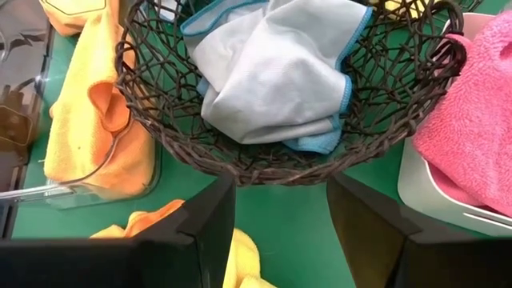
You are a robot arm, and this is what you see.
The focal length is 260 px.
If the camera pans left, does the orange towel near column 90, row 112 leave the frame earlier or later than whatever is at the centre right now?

later

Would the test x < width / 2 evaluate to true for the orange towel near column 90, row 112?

yes

